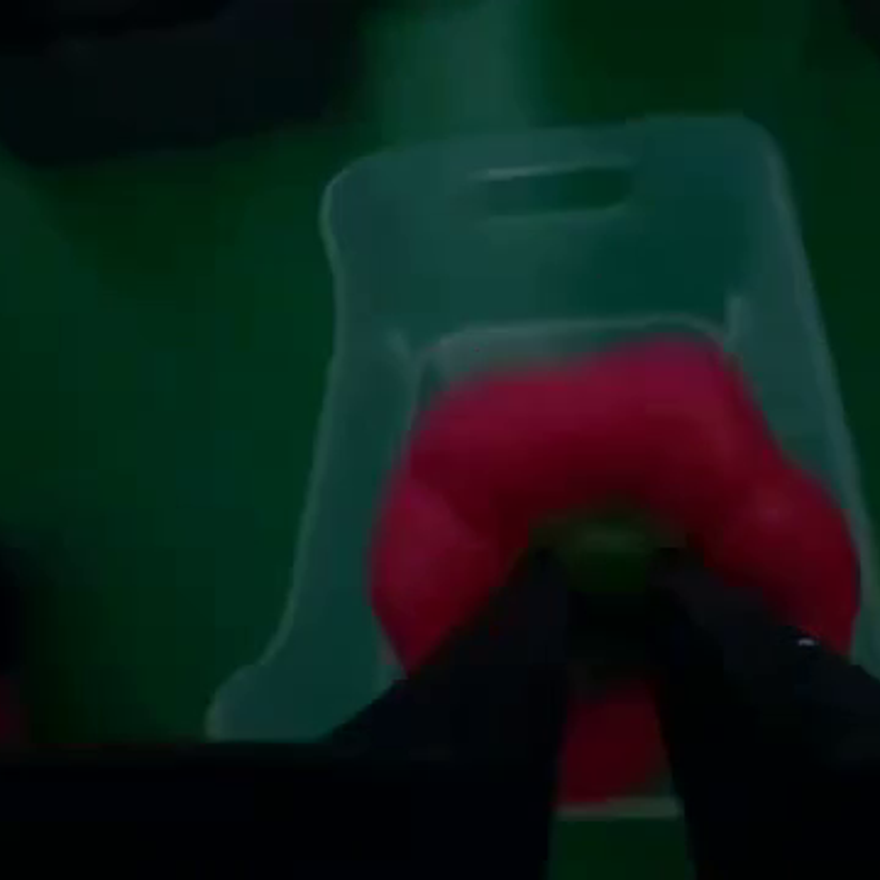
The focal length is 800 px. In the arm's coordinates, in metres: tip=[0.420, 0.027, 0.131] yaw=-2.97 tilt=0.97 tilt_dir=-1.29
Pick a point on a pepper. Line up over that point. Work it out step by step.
Pepper: pixel (600, 477)
Going straight down, the gripper lands at: (611, 579)
Gap right in the image ≈ 0.000 m
Gap up in the image ≈ 0.013 m
Image right, in the arm's axes = (cos(yaw), sin(yaw)) = (cos(-2.97), sin(-2.97)) = (-0.985, -0.171)
Image up, in the arm's axes = (-sin(yaw), cos(yaw)) = (0.171, -0.985)
Move = gap right × image right + gap up × image up = 0.000 × (-0.985, -0.171) + 0.013 × (0.171, -0.985) = (0.002, -0.013) m
Goal = tip + move = (0.420, 0.027) + (0.002, -0.013) = (0.422, 0.014) m
Distance to move = √(0.002² + (-0.013)²) = 0.013 m
Lined up already (within 0.02 m)? 0.013 < 0.02, so yes
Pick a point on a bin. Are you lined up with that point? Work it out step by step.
Bin: pixel (565, 245)
Going straight down, the gripper lands at: (611, 579)
Gap right in the image ≈ -0.013 m
Gap up in the image ≈ 0.170 m
Image right, in the arm's axes = (cos(yaw), sin(yaw)) = (cos(-2.97), sin(-2.97)) = (-0.985, -0.171)
Image up, in the arm's axes = (-sin(yaw), cos(yaw)) = (0.171, -0.985)
Move = gap right × image right + gap up × image up = -0.013 × (-0.985, -0.171) + 0.170 × (0.171, -0.985) = (0.042, -0.165) m
Goal = tip + move = (0.420, 0.027) + (0.042, -0.165) = (0.462, -0.138) m
Distance to move = √(0.042² + (-0.165)²) = 0.170 m
Lined up (within 0.02 m)? 0.170 ≥ 0.02, so no
